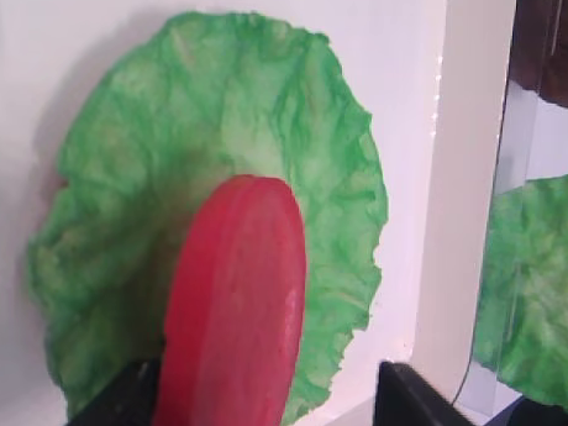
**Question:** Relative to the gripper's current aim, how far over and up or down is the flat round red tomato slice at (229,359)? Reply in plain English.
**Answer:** Move 8 millimetres to the left and 7 millimetres up.

